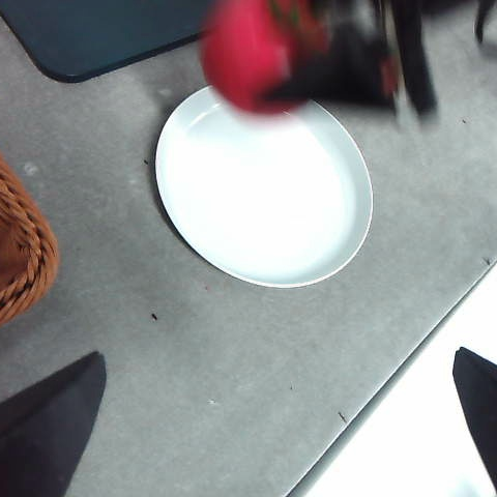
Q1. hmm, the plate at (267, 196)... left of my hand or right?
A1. Left.

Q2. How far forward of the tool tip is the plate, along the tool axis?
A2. 11.1 inches.

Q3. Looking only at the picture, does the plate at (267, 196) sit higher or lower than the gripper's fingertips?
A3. Higher.

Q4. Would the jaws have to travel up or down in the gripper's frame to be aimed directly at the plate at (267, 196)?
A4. Down.

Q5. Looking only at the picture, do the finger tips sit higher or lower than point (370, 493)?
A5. Higher.

